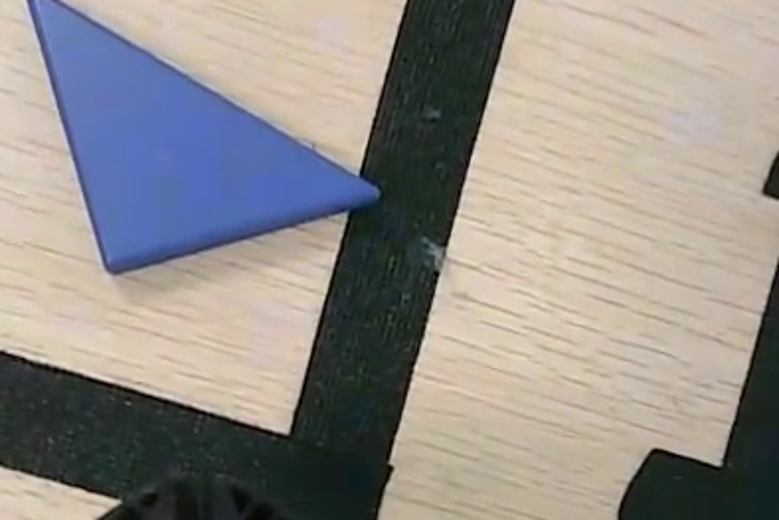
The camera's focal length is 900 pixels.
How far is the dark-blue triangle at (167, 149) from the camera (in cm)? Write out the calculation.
Physical size ≈ 3.3 cm
Opposite edges: (101, 262), (206, 85)
Size in pixels = √((206 - 101)² + (262 - 85)²) = 206 px
Depth = focal length · physical size / size in pixels = 900 · 3.3 / 206 = 14.4 cm
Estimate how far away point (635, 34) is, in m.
0.163
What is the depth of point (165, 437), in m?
0.155
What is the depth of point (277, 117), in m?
0.157
